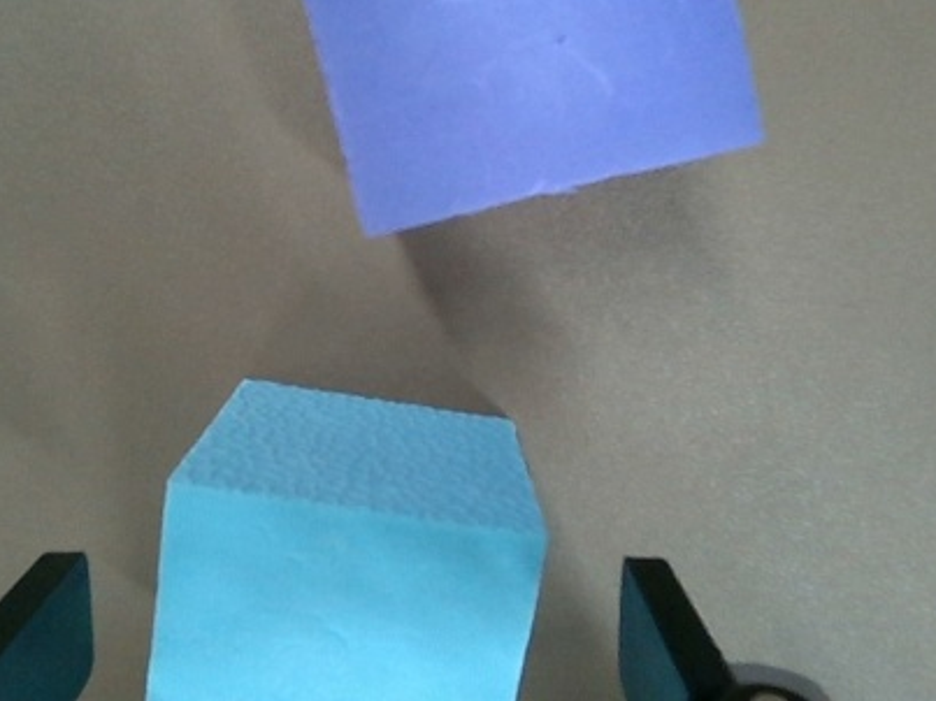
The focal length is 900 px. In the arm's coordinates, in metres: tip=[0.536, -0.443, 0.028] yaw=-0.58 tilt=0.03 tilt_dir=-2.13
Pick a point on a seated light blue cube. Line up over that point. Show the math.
Seated light blue cube: pixel (354, 541)
Going straight down, the gripper lands at: (354, 607)
Error right in the picture ≈ 0.002 m
Error up in the picture ≈ 0.021 m
Picture right, in the arm's axes = (cos(yaw), sin(yaw)) = (cos(-0.58), sin(-0.58)) = (0.836, -0.548)
Picture up, in the arm's axes = (-sin(yaw), cos(yaw)) = (0.548, 0.836)
Move = error right × picture right + error up × picture up = 0.002 × (0.836, -0.548) + 0.021 × (0.548, 0.836) = (0.013, 0.016) m
Target = tip + move = (0.536, -0.443) + (0.013, 0.016) = (0.549, -0.427) m
Distance to move = √(0.013² + 0.016²) = 0.021 m
Lined up to begin with (within 0.02 m)? 0.021 ≥ 0.02, so no
